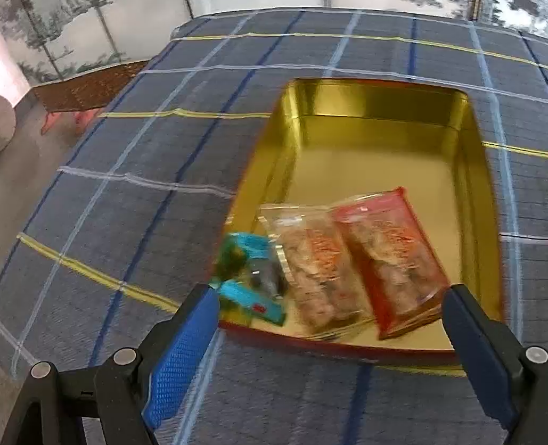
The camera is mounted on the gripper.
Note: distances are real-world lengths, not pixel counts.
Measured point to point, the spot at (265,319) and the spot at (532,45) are 58 cm apart.
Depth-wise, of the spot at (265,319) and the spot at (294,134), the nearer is the spot at (265,319).
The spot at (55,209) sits 34 cm from the camera.
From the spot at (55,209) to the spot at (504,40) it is 70 cm.
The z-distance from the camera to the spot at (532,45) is 36 cm.
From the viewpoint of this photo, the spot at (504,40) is 38 cm away.
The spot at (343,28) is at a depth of 45 cm.
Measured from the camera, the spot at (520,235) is 21 cm away.
